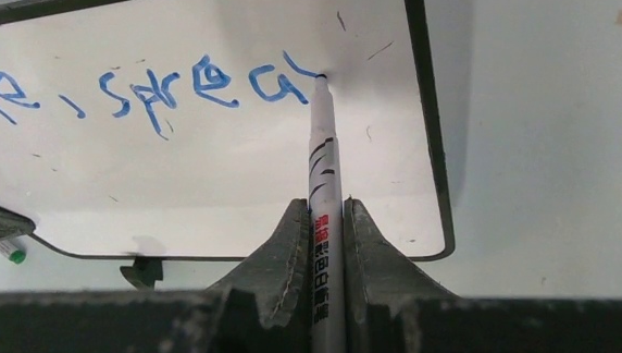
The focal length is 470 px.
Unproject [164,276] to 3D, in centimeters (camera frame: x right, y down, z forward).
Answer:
(-11.5, 7.8, 37.8)

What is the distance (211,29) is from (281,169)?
0.286ft

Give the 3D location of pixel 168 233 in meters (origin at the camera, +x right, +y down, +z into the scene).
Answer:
(-0.095, 0.038, 0.318)

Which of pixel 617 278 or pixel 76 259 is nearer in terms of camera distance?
pixel 617 278

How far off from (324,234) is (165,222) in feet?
0.711

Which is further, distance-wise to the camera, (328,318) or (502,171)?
(502,171)

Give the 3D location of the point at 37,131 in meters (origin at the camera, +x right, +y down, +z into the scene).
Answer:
(-0.136, -0.023, 0.237)

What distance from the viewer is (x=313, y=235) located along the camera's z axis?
4.27 inches

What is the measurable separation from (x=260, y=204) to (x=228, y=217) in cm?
2.9

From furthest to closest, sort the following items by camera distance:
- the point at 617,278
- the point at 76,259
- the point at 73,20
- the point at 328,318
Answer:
the point at 76,259 → the point at 617,278 → the point at 73,20 → the point at 328,318

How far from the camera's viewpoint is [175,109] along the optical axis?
20.7 cm

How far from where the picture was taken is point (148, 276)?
362 millimetres

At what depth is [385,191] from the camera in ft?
0.782

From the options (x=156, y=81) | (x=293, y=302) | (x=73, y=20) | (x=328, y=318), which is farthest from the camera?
(x=156, y=81)

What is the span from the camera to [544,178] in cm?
28.2

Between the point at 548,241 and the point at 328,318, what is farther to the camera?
the point at 548,241

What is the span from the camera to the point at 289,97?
0.625ft

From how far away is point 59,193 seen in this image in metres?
0.291

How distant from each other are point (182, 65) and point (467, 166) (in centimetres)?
19.1

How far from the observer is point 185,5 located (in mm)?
157

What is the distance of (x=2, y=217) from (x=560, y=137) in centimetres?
36.3

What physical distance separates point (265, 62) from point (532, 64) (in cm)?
18.5

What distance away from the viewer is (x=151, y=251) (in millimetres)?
346
